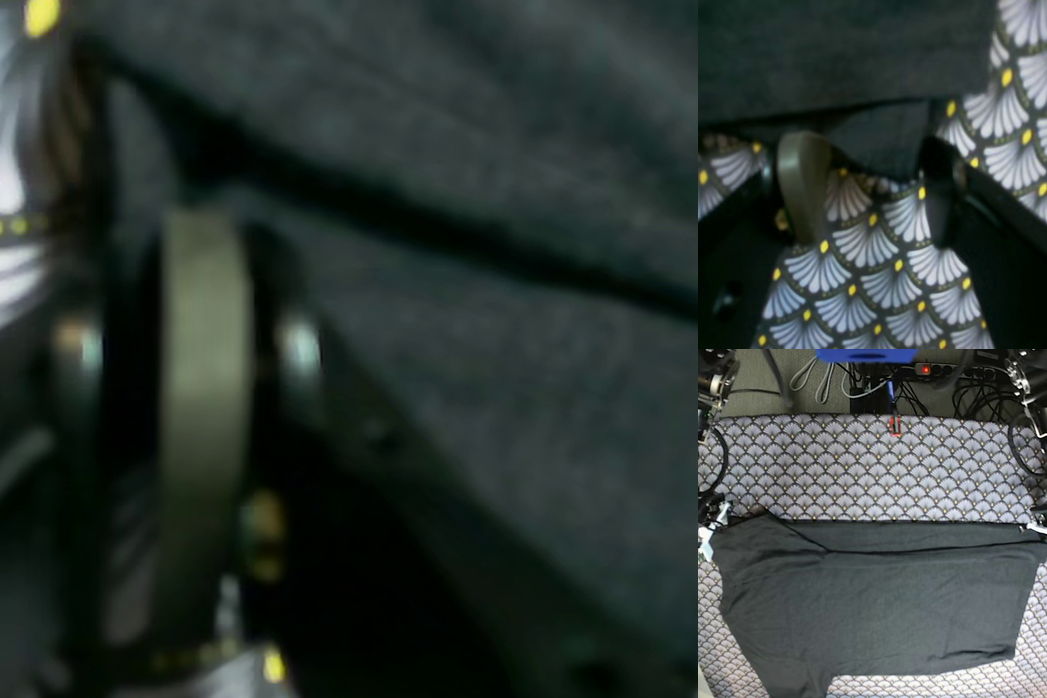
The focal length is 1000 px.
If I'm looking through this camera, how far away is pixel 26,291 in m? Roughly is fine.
0.11 meters

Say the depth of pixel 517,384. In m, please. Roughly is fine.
0.12 meters

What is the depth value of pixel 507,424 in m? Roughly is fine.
0.12 meters

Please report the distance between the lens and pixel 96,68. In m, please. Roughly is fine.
0.12 meters

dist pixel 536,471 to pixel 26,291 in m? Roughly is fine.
0.06 meters

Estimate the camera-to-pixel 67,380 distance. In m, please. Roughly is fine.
0.09 meters

